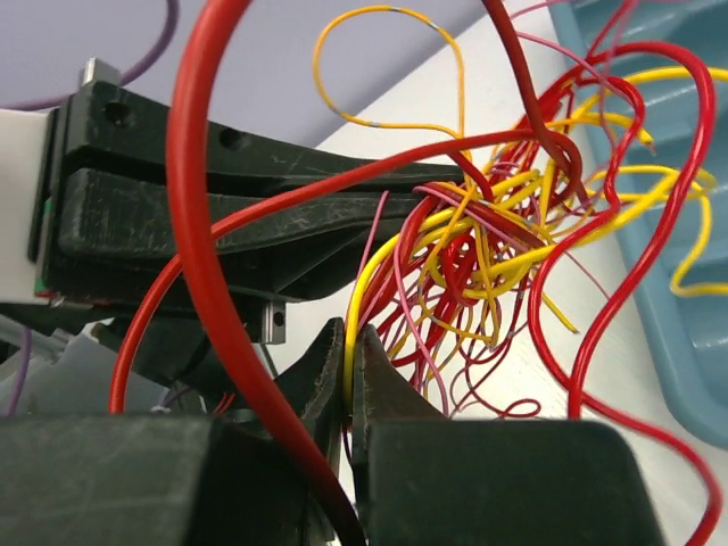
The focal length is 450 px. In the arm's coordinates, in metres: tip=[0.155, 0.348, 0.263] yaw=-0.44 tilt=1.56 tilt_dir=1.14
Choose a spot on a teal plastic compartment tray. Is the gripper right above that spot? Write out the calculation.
Teal plastic compartment tray: pixel (696, 395)
Going straight down, the gripper lands at: (501, 495)
Offset right in the image ≈ 0.118 m
Offset up in the image ≈ 0.014 m
Image right, in the arm's axes = (cos(yaw), sin(yaw)) = (cos(-0.44), sin(-0.44)) = (0.905, -0.426)
Image up, in the arm's axes = (-sin(yaw), cos(yaw)) = (0.426, 0.905)
Move = offset right · image right + offset up · image up = 0.118 · (0.905, -0.426) + 0.014 · (0.426, 0.905) = (0.113, -0.038) m
Goal = tip + move = (0.155, 0.348) + (0.113, -0.038) = (0.268, 0.310) m
Distance to move = √(0.113² + (-0.038)²) = 0.119 m
Lined up (within 0.02 m)? 0.119 ≥ 0.02, so no
